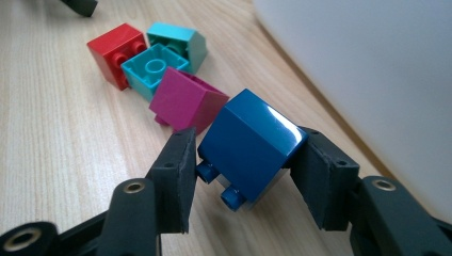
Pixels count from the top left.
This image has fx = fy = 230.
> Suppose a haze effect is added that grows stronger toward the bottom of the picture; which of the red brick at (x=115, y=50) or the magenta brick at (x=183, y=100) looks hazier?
the magenta brick
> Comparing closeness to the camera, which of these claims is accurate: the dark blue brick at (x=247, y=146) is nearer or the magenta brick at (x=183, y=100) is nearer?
the dark blue brick is nearer
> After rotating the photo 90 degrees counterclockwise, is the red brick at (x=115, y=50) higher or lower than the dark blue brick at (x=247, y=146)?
lower
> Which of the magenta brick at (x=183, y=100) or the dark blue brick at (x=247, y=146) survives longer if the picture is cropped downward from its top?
the dark blue brick
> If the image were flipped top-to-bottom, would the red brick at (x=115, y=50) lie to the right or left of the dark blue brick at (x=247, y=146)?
left
